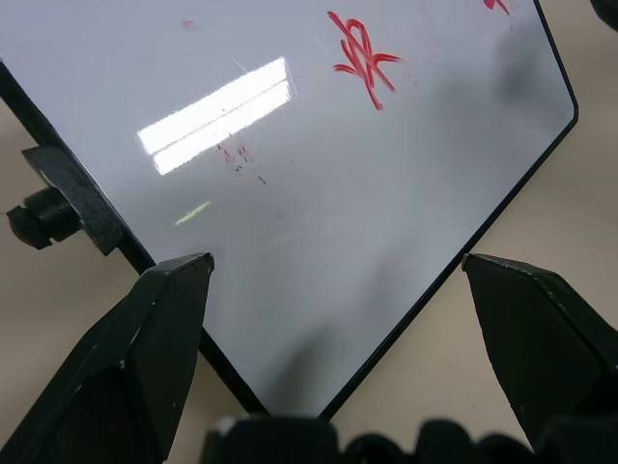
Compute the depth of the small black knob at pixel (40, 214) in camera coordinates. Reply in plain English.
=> Looking through the camera, the small black knob at pixel (40, 214) is about 9 cm away.
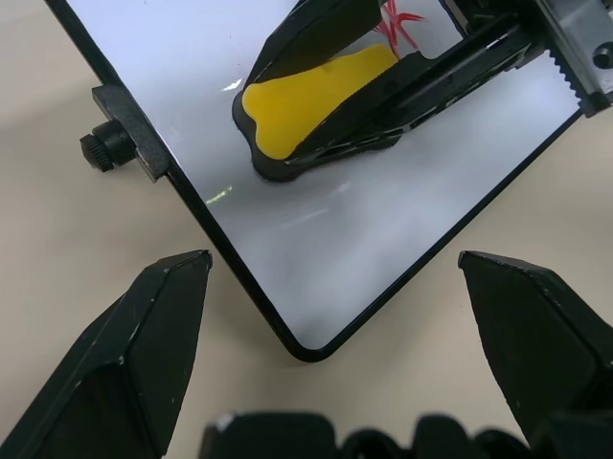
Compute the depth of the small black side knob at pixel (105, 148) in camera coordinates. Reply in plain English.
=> Looking through the camera, the small black side knob at pixel (105, 148) is about 11 cm away.
